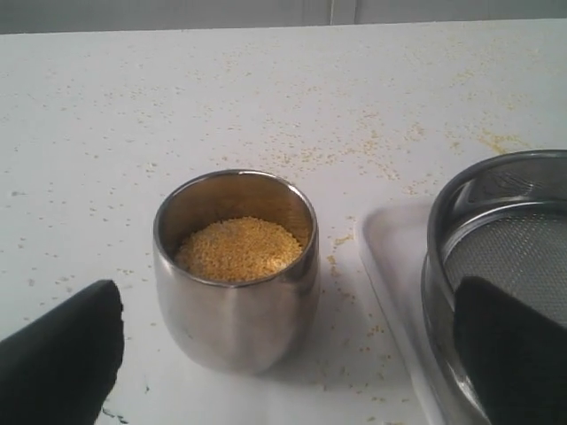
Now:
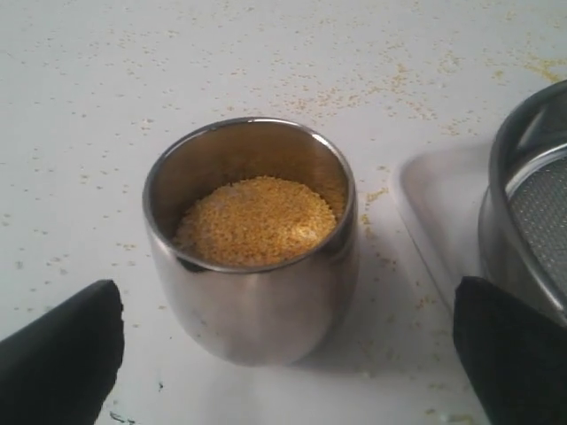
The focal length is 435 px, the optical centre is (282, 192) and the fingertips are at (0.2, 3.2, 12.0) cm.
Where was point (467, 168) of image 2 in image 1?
[420, 223]
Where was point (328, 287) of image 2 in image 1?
[291, 305]
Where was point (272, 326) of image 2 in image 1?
[245, 334]
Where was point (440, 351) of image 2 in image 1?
[385, 371]
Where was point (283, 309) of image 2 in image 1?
[255, 320]
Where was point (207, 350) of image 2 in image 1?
[190, 357]
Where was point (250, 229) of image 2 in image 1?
[233, 258]
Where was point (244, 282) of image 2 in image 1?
[225, 294]
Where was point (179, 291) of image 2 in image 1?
[173, 301]
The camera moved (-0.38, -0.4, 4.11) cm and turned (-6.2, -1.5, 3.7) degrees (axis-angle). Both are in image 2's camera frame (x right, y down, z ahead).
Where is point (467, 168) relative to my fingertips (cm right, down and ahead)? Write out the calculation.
Same point in image 1: (420, 223)
Lens distortion: small
Corrected for the turn = (420, 223) rotated by (6.2, 1.5, -3.7) degrees = (433, 167)
Parallax in x = 433 - 467 = -34 px
Pixels from centre = 433 - 282 = 151 px
Depth = (focal length · move right - pixels from centre · move ahead) / parallax = (435 · (-0.38) - 151 · 4.11) / (-34) = (-165.3 - 620.61) / (-34) = -785.91 / (-34) = 23.1 cm
Right of the camera = (x - centre x) · depth / focal length = (467 - 282) · 23.1 / 435 = 9.8 cm
Down from the camera = (y - centre y) · depth / focal length = (168 - 192) · 23.1 / 435 = -1.3 cm
Offset = (right, down, depth) - fingertips = (9.8, -1.3, 23.1) - (0.2, 3.2, 12.0) = (9.6, -4.5, 11.1) cm
Between the fingers? no
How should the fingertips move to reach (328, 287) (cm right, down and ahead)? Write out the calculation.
Same point in image 1: (291, 305)
Lens distortion: small
Corrected for the turn = (291, 305) rotated by (6.2, 1.5, -3.7) degrees = (308, 255)
Parallax in y = 255 - 287 = -32 px
Pixels from centre = 255 - 192 = 63 px
Depth = (focal length · move down - pixels from centre · move ahead) / parallax = (435 · (-0.4) - 63 · 4.11) / (-32) = (-174 - 258.93) / (-32) = -432.93 / (-32) = 13.5 cm
Right of the camera = (x - centre x) · depth / focal length = (328 - 282) · 13.5 / 435 = 1.4 cm
Down from the camera = (y - centre y) · depth / focal length = (287 - 192) · 13.5 / 435 = 2.9 cm
Offset = (right, down, depth) - fingertips = (1.4, 2.9, 13.5) - (0.2, 3.2, 12.0) = (1.2, -0.3, 1.5) cm
Between the fingers? no
